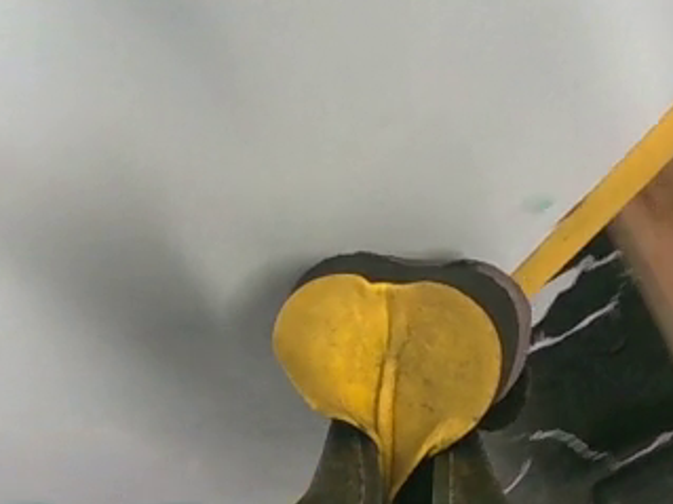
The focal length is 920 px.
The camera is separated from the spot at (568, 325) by 27 cm.
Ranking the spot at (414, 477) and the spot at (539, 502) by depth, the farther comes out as the spot at (539, 502).
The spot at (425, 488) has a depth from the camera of 11 cm.
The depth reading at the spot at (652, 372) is 28 cm.
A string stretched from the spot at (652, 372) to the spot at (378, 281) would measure 19 cm.
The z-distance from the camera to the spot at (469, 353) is 12 cm.
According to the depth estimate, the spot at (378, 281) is 12 cm from the camera.
